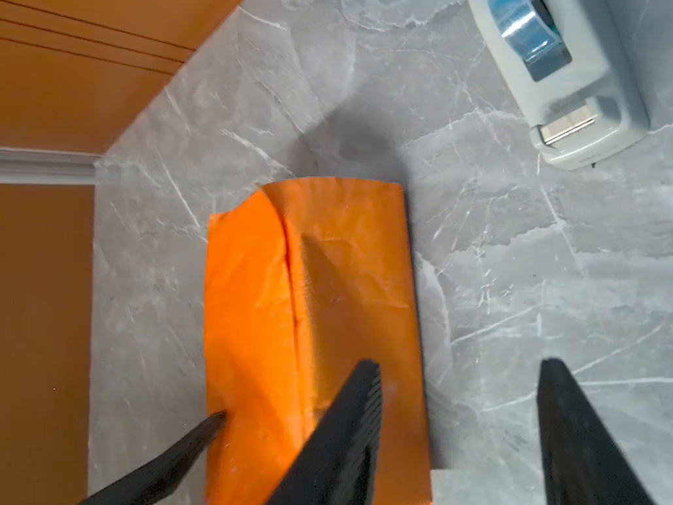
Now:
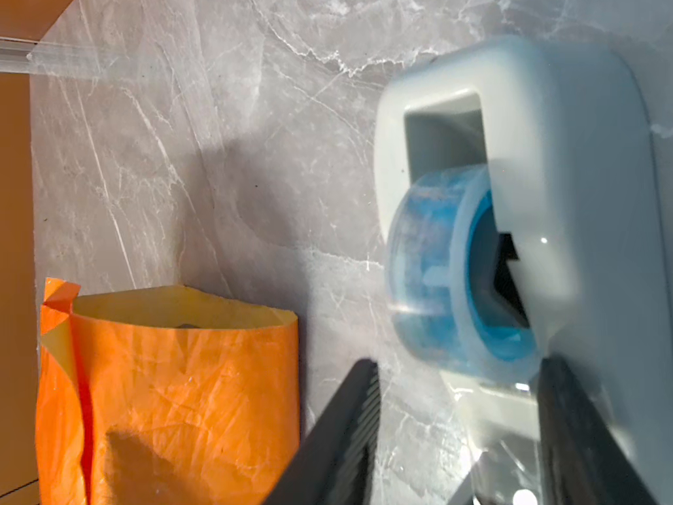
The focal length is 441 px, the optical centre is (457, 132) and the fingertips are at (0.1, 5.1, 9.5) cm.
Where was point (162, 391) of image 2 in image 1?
[331, 214]
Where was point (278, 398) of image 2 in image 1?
[398, 239]
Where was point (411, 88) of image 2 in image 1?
out of view
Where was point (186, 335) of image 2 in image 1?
[342, 180]
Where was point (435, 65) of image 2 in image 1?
out of view
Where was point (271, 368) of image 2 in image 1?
[393, 212]
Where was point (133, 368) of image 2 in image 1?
[312, 199]
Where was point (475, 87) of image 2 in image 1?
out of view
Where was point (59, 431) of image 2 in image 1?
[254, 270]
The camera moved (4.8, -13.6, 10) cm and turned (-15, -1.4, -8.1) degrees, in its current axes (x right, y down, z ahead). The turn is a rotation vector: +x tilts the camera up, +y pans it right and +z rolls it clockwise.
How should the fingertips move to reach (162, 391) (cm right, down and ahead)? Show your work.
Same point in image 1: (331, 214)
Lens distortion: small
With the camera's turn undone = (331, 214) rotated by (15, 1.4, 8.1) degrees = (342, 80)
Shift in y = 80 - 391 = -311 px
Pixels from centre = 80 - 132 = -52 px
Depth = (focal length * move down - pixels from centre * move ahead) / shift = (441 * (-13.6) - (-52) * 10) / (-311) = (-5997.6 - (-520)) / (-311) = -5477.6 / (-311) = 17.6 cm
Right of the camera ~ -11.8 cm
Down from the camera ~ 9.7 cm
From the fingertips = (right, down, depth) - fingertips = (-11.8, 9.7, 17.6) - (0.1, 5.1, 9.5) = (-11.9, 4.6, 8.1) cm
Is that point where the fingertips would close? no
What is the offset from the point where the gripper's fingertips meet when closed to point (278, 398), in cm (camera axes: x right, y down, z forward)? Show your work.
Same point in image 1: (398, 239)
Lens distortion: small
With the camera's turn undone = (398, 239) rotated by (15, 1.4, 8.1) degrees = (404, 113)
Shift in y = 113 - 398 = -285 px
Pixels from centre = 113 - 132 = -19 px
Depth = (focal length * move down - pixels from centre * move ahead) / shift = (441 * (-13.6) - (-19) * 10) / (-285) = (-5997.6 - (-190)) / (-285) = -5807.6 / (-285) = 20.4 cm
Right of the camera ~ -8.3 cm
Down from the camera ~ 11.5 cm
From the fingertips = (right, down, depth) - fingertips = (-8.3, 11.5, 20.4) - (0.1, 5.1, 9.5) = (-8.4, 6.4, 10.9) cm
Is that point where the fingertips would close? no
